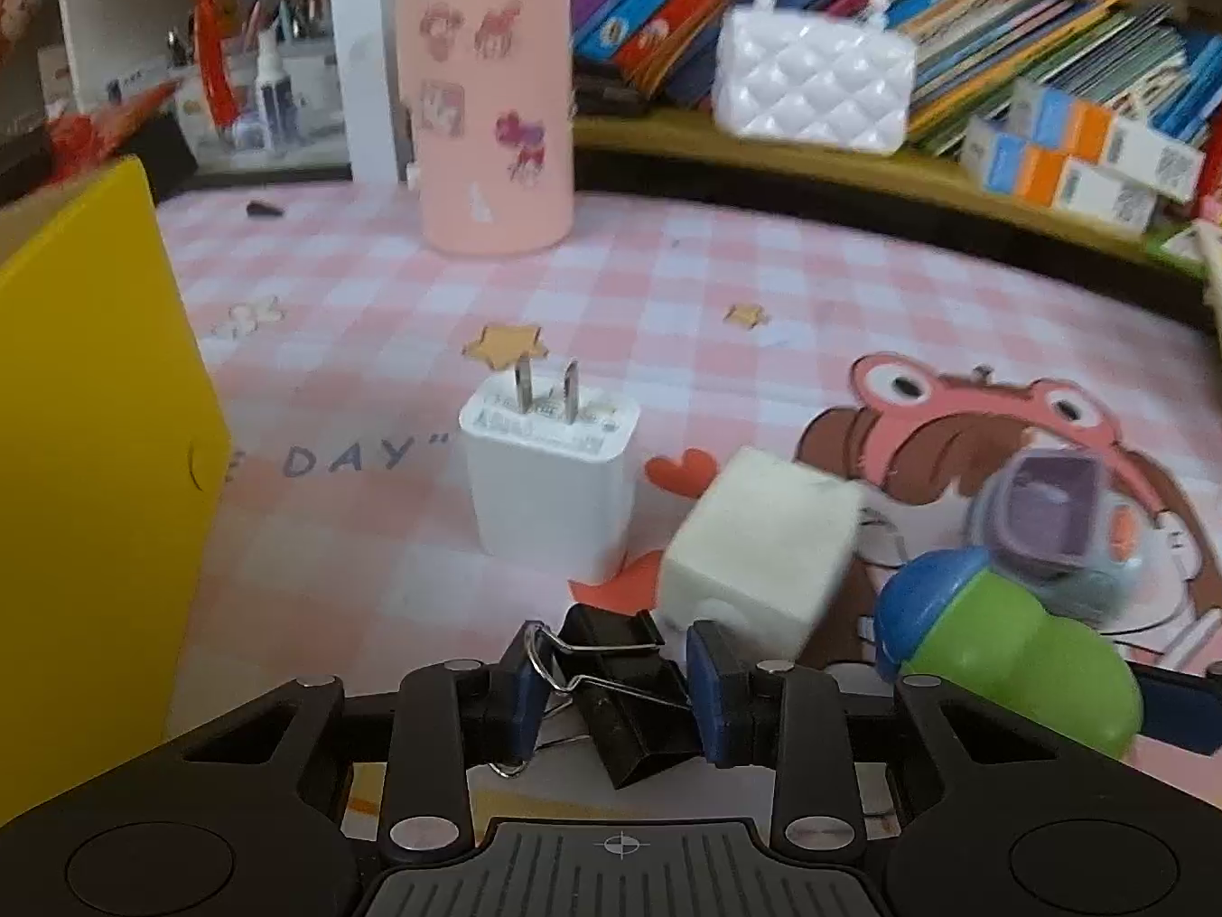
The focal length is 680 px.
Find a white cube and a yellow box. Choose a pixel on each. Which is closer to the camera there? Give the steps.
White cube: at (759, 557), depth ≈ 16.7 cm
Yellow box: at (61, 426), depth ≈ 11.7 cm
Comparison: 11.7 < 16.7
Closer to the camera: yellow box
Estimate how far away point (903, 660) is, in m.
0.14
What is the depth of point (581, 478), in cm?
16.9
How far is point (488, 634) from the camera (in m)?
0.18
